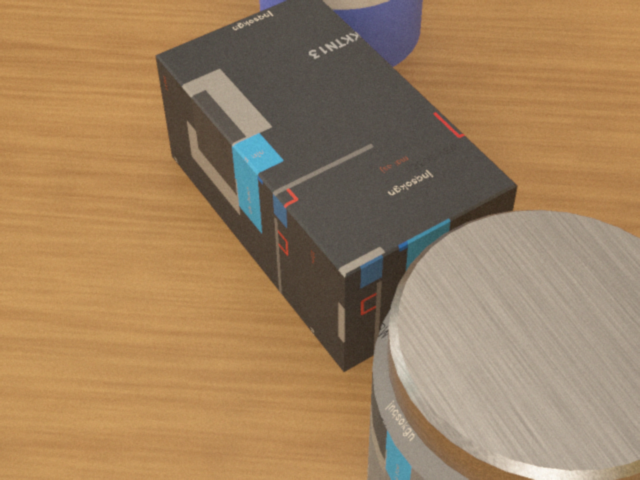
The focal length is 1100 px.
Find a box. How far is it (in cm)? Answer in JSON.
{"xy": [322, 163], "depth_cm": 38.9}
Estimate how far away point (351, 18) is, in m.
0.475
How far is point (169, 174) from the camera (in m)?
0.465
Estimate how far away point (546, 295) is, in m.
0.269
